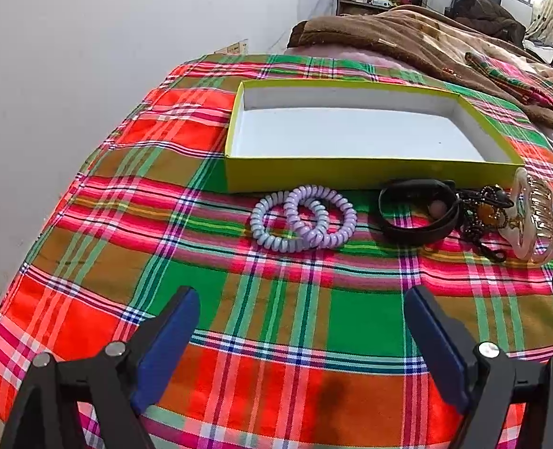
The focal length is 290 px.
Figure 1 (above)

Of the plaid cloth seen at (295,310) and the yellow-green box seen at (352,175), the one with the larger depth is the yellow-green box.
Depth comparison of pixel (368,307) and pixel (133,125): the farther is pixel (133,125).
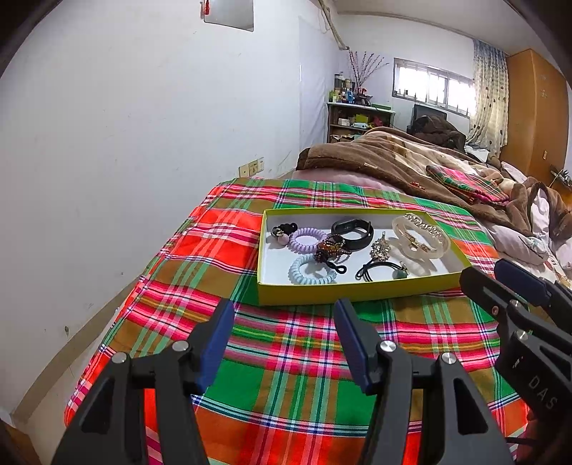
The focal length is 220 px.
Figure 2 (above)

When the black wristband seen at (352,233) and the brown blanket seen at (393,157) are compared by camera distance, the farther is the brown blanket.
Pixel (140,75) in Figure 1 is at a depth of 0.827 m.
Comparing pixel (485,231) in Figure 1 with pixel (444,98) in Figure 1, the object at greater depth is pixel (444,98) in Figure 1.
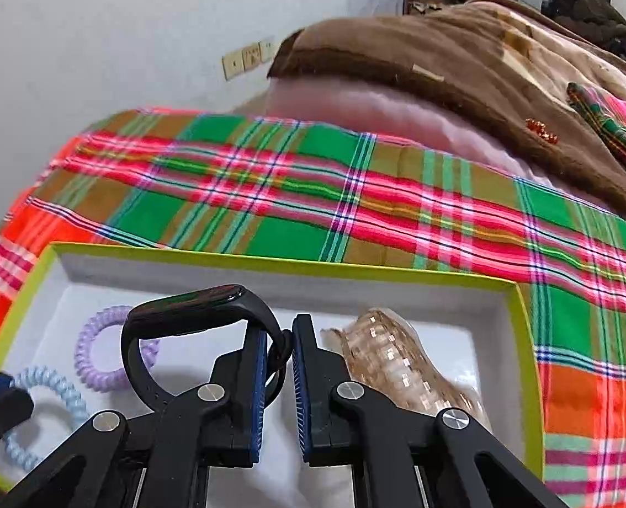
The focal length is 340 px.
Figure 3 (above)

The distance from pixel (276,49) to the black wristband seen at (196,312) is 1.281 m.
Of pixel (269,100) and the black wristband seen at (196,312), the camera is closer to the black wristband seen at (196,312).
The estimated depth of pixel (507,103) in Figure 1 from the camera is 0.366 m.
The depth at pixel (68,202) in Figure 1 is 0.222 m.
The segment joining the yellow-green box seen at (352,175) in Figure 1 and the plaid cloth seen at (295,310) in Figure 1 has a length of 0.107 m.
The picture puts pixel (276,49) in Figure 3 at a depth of 1.110 m.
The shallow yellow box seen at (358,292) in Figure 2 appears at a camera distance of 0.206 m.
